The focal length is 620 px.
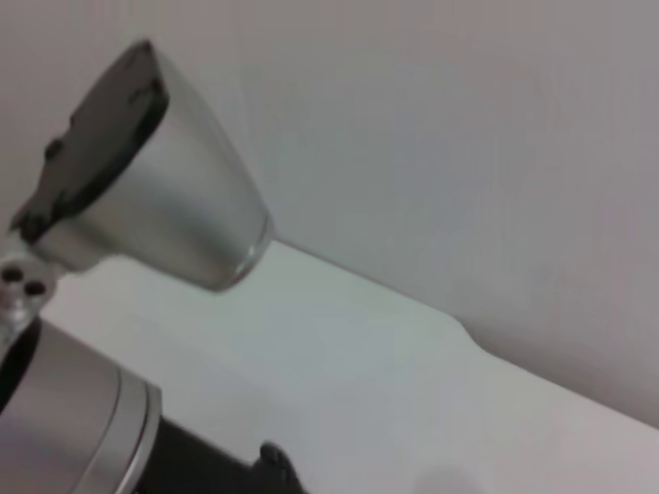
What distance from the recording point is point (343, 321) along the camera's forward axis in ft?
1.926

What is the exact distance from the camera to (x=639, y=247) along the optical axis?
421mm

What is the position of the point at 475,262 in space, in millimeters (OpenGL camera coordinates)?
(117, -12, -528)

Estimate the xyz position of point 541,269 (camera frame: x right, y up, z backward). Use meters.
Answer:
(0.158, -0.016, -0.484)

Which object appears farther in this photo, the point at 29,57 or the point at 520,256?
the point at 29,57

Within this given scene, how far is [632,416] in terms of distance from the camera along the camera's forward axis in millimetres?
490

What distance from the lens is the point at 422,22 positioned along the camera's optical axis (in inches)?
17.89

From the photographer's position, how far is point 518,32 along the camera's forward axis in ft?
1.343

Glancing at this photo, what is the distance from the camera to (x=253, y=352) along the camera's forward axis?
562mm

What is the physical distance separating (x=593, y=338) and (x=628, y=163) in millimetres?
148

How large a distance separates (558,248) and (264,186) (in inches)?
13.18

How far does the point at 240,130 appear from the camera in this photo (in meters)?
0.659

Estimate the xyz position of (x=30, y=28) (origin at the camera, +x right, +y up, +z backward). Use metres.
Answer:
(-0.404, 0.291, -0.831)

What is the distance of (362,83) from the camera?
0.518m

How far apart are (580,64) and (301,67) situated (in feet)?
0.825

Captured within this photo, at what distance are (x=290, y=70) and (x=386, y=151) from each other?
0.120 meters

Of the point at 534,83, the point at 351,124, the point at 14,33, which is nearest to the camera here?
the point at 534,83

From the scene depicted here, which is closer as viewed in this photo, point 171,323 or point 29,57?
point 171,323

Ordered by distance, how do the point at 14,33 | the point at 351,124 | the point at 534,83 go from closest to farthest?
the point at 534,83, the point at 351,124, the point at 14,33

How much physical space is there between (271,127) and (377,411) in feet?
0.981

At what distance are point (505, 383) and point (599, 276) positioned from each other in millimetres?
115

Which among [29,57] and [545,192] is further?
[29,57]

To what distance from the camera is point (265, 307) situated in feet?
2.023
